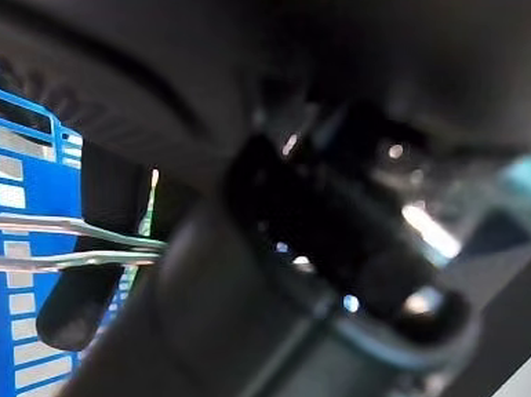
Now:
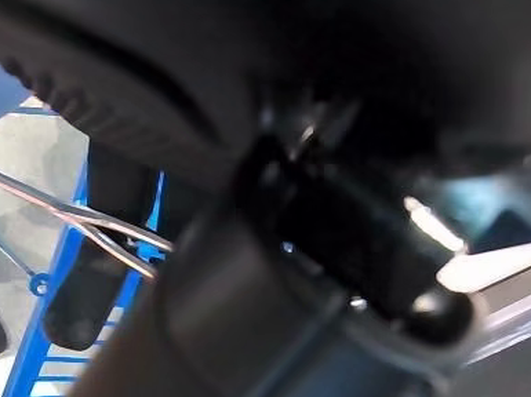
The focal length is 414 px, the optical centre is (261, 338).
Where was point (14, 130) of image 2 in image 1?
out of view
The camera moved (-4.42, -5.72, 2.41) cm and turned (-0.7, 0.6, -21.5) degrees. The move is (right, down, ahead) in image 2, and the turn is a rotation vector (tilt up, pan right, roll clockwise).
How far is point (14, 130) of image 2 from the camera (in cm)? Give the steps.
Match in image 1: out of view, so can't triangulate
Depth ≈ 41.5 cm
